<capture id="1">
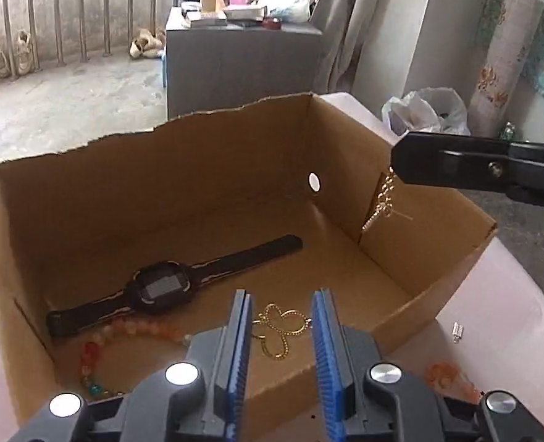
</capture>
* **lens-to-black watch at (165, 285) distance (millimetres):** 279
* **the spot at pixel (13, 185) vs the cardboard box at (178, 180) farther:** cardboard box at (178, 180)
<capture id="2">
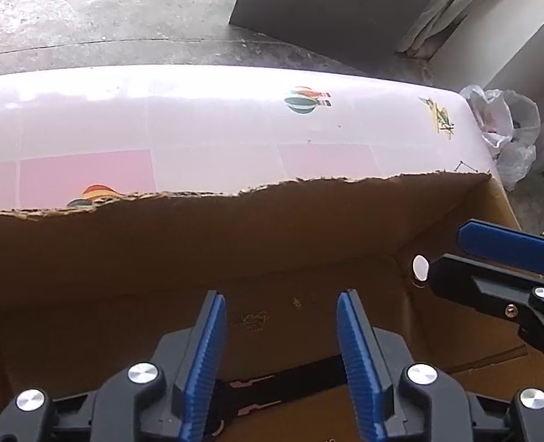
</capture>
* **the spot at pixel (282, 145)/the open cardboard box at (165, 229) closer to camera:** open cardboard box at (165, 229)
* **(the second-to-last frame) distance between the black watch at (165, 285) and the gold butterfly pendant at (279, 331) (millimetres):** 93
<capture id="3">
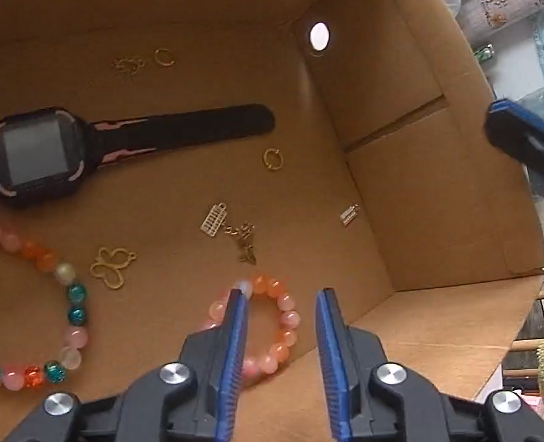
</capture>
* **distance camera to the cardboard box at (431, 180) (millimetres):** 207
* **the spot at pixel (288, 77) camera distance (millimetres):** 245
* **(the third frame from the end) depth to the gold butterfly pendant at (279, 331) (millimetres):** 279
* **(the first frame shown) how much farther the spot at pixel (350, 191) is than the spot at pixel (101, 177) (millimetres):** 70
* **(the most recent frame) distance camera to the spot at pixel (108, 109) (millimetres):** 175
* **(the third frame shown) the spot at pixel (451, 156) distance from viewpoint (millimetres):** 192
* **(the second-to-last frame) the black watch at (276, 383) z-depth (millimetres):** 210
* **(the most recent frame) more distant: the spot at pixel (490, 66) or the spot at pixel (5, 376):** spot at pixel (490, 66)
